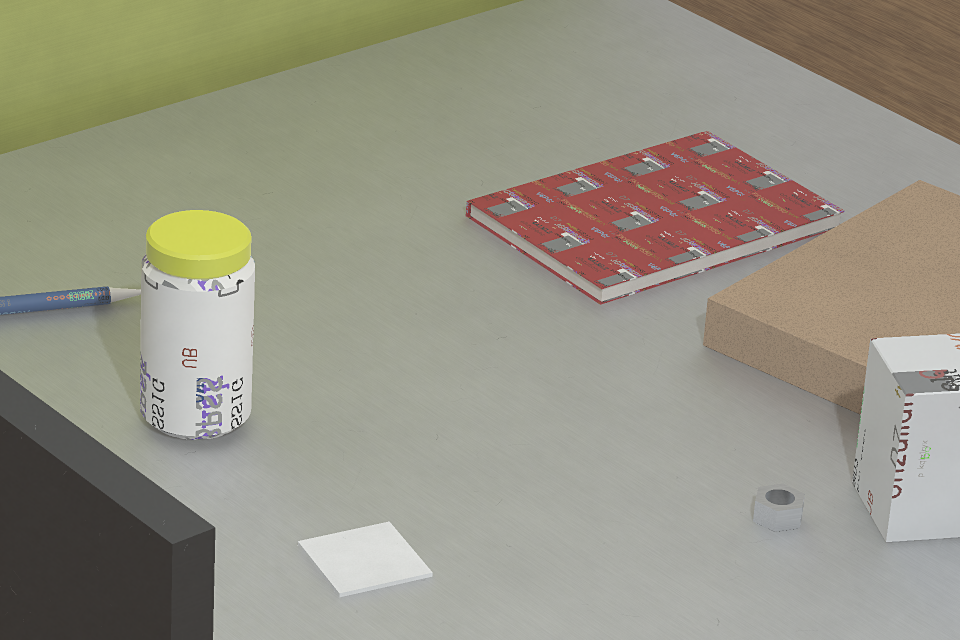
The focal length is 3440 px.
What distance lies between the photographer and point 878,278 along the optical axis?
206.4cm

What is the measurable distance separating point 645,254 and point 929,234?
0.175 metres

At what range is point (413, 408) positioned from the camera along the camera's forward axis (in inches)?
77.33

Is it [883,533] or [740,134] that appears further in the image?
[740,134]

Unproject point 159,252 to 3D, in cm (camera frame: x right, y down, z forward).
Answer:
(-17.4, -3.7, 186.8)

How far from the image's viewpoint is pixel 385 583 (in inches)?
70.85

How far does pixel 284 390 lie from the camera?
197.4 cm

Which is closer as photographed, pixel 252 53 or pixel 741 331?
pixel 741 331

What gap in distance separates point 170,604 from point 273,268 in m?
0.818

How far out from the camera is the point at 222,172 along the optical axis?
7.261 feet

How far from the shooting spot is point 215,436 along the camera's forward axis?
192.0cm

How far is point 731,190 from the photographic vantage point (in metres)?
2.205

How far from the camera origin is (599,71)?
2382mm

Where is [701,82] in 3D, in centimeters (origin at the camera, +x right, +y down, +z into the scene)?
(15.3, -16.4, 237.5)

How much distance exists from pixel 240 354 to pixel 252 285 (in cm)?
4.0

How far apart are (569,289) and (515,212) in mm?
85

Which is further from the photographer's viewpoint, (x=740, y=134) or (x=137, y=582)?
(x=740, y=134)

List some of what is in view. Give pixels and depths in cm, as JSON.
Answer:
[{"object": "book", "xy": [653, 216], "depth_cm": 216.7}]
